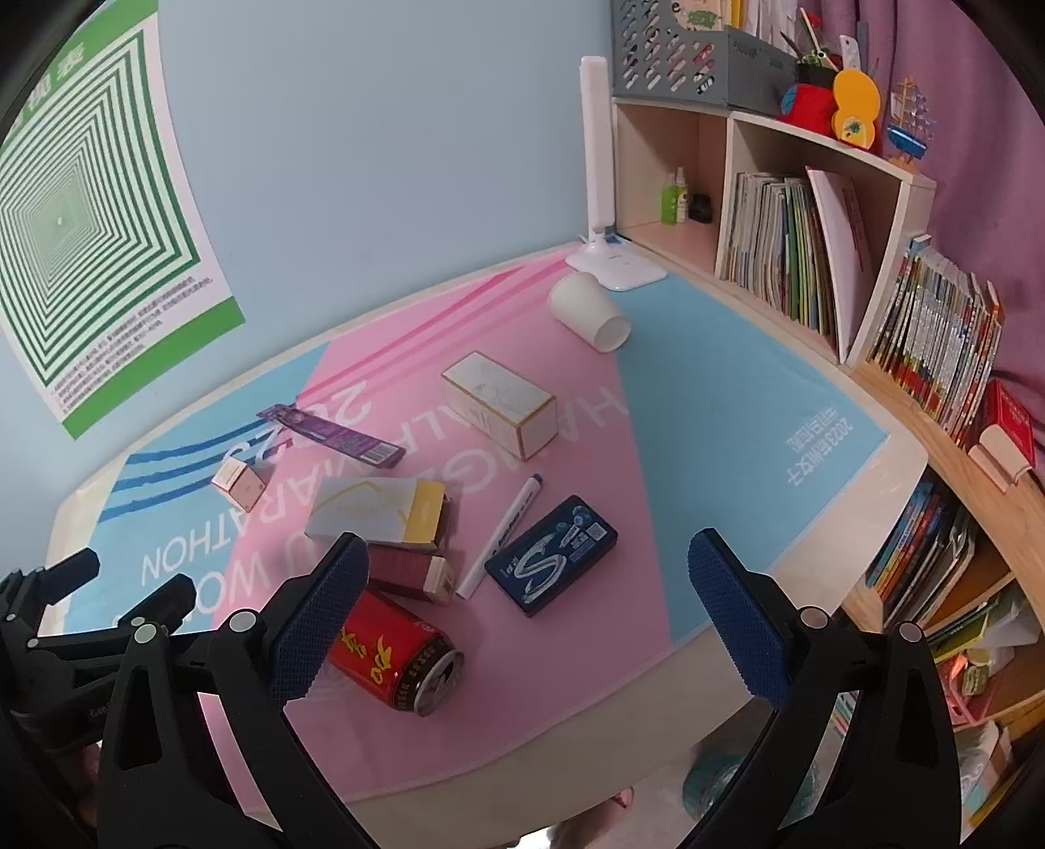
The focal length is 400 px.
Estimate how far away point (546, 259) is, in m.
0.65
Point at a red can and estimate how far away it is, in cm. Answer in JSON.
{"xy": [393, 656], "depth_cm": 19.6}
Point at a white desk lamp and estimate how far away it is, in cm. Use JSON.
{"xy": [602, 169], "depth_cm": 51.2}
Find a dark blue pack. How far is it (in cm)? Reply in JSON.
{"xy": [552, 565], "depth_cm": 27.4}
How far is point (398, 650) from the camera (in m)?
0.20
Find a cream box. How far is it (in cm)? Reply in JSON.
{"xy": [501, 401], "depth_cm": 35.2}
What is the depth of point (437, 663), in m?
0.20
